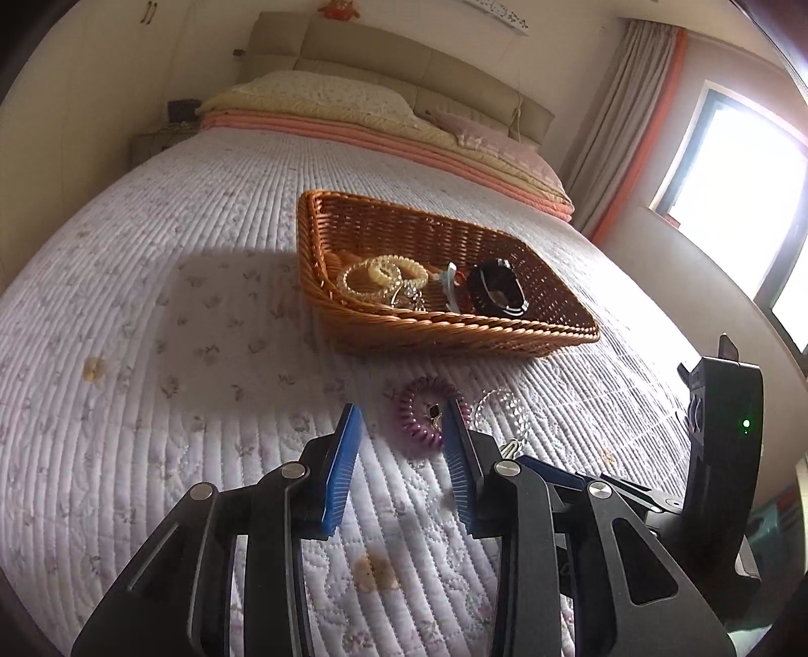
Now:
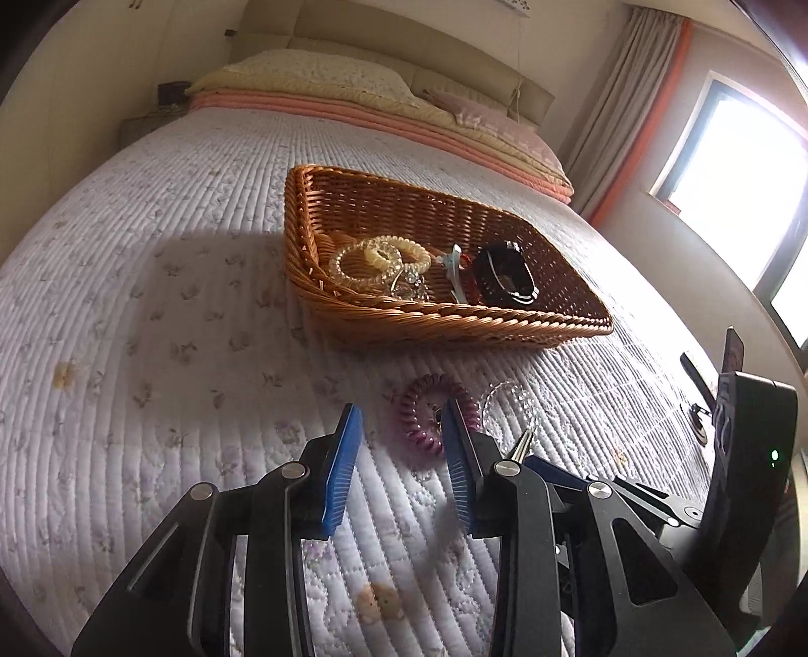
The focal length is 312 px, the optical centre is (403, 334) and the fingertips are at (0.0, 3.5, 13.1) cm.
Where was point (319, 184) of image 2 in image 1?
[328, 208]
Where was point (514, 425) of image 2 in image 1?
[503, 423]
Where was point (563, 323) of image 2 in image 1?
[547, 331]
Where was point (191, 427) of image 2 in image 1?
[213, 415]
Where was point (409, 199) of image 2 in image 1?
[410, 221]
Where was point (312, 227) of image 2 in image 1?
[322, 246]
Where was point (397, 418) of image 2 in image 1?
[396, 414]
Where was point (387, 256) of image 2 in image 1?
[388, 274]
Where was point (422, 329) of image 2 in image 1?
[418, 334]
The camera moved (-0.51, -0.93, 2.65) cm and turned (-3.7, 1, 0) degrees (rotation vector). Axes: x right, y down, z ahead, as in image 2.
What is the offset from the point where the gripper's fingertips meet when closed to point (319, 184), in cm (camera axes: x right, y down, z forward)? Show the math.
Match in image 1: (328, 208)
Lens distortion: too large to triangulate
Depth by eye: about 24.2 cm
Right of the camera: about -7.3 cm
Down from the camera: about -13.0 cm
Offset = (right, down, depth) - fingertips = (-7.3, -13.0, 24.2) - (0.0, 3.5, 13.1) = (-7.3, -16.5, 11.1) cm
Between the fingers? no
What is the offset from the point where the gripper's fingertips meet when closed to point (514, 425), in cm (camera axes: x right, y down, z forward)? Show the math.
Match in image 1: (503, 423)
Lens distortion: small
Corrected for the turn = (503, 423) rotated by (3.7, -1, 0) degrees = (495, 401)
Shift in y = 401 - 425 = -24 px
Pixels from centre = 401 - 334 = 67 px
Depth = (focal length * move down - pixels from centre * move ahead) / shift = (312 * (-0.93) - 67 * 2.65) / (-24) = (-290.16 - 177.55) / (-24) = -467.71 / (-24) = 19.5 cm
Right of the camera: about 7.5 cm
Down from the camera: about 6.1 cm
Offset = (right, down, depth) - fingertips = (7.5, 6.1, 19.5) - (0.0, 3.5, 13.1) = (7.5, 2.6, 6.4) cm
Between the fingers? no
